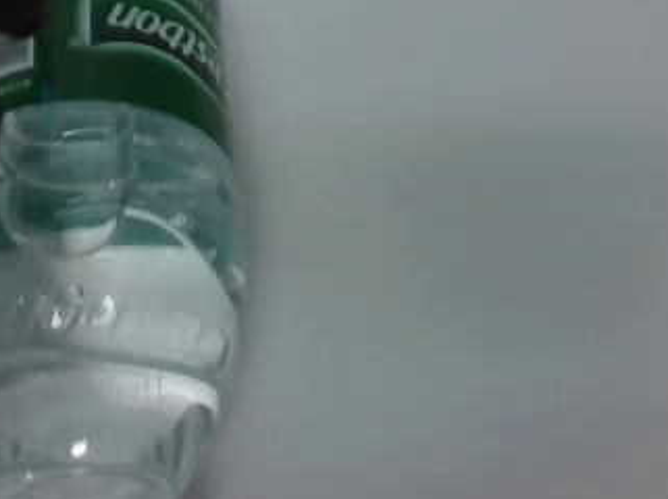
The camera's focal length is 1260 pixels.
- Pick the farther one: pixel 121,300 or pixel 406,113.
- Pixel 406,113 is the farther one.
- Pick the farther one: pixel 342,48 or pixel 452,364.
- Pixel 342,48 is the farther one.
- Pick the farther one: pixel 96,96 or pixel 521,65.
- Pixel 521,65 is the farther one.
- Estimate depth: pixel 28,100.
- Estimated at 0.236 metres.
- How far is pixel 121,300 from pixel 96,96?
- Around 0.041 metres.
